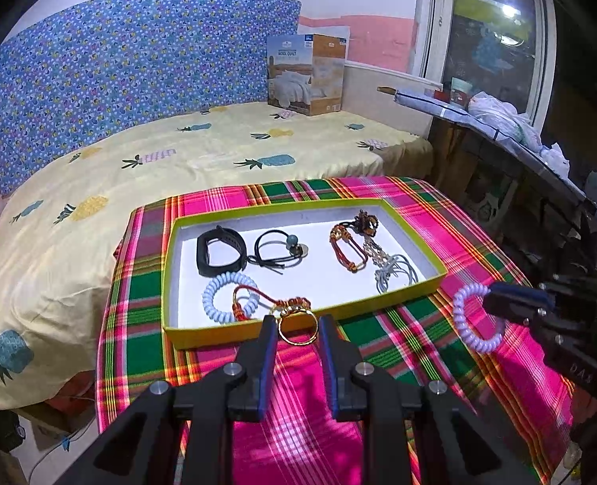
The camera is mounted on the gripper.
The estimated depth of the yellow-rimmed white tray @ column 379, row 302 from the camera is 21 centimetres.
The 3D distance between the quilt box @ column 306, row 74 and the plaid-covered table @ column 479, row 231 comes to 123 centimetres.
The depth of the pineapple sheet @ column 180, row 152 is 72 centimetres.
The surface at column 138, row 274 sits 23 centimetres from the camera.
The Euclidean distance from the surface at column 141, row 203 to the surface at column 315, row 327 measures 48 centimetres.
Measured in 3D, the distance from the yellow-rimmed white tray @ column 379, row 302 to the pineapple sheet @ column 180, row 152 is 79 centimetres.
The distance between the camera and the quilt box @ column 306, row 74 comes out to 113 centimetres.
